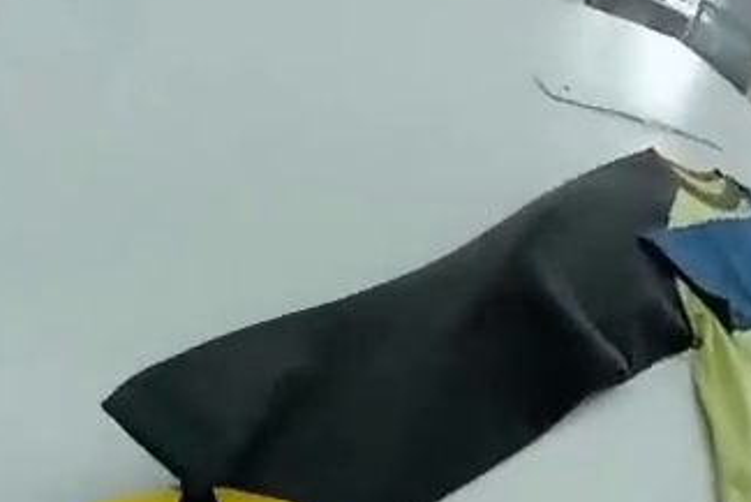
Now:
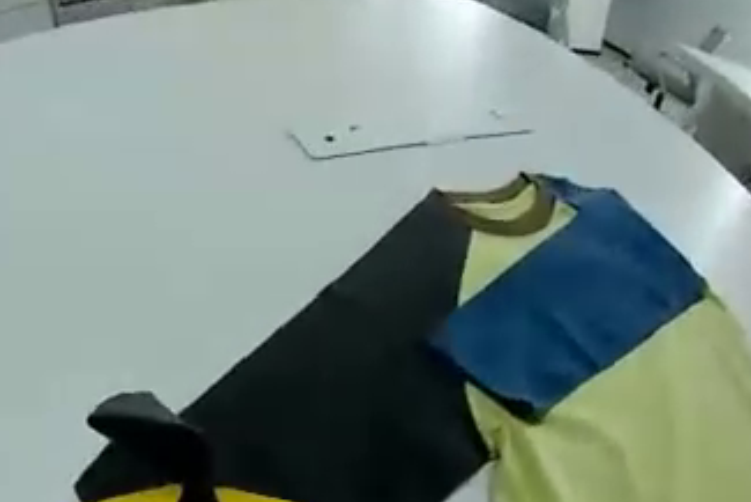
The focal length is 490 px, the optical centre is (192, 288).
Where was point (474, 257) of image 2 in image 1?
[681, 202]
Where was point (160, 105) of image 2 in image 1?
[416, 27]
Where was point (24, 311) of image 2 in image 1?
[296, 119]
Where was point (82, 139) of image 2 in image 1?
[345, 31]
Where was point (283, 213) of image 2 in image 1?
[529, 121]
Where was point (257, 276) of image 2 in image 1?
[511, 151]
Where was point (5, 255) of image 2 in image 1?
[276, 83]
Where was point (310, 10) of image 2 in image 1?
[543, 4]
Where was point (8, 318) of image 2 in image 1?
[279, 121]
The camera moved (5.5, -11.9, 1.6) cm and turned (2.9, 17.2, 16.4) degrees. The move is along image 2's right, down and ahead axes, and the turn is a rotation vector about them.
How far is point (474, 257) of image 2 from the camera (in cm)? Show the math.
Same point in image 1: (681, 202)
Lens distortion: too large to triangulate
Estimated depth ≈ 30.8 cm
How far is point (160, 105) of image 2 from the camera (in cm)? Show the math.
Same point in image 1: (416, 27)
Lens distortion: too large to triangulate
Estimated depth ≈ 51.3 cm
